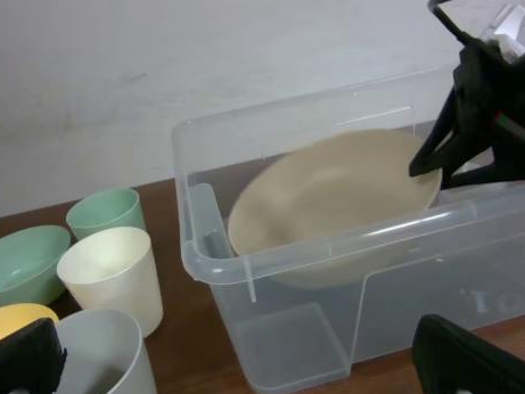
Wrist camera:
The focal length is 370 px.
> side-to-side offset of the container at (x=480, y=261) from fingertips
5.8 in to the right.
> For alignment with the green bowl at (x=6, y=277), is a rightward move of the end effector required?
No.
> Distance of the container at (x=480, y=261) from the lens?
8.9 in.
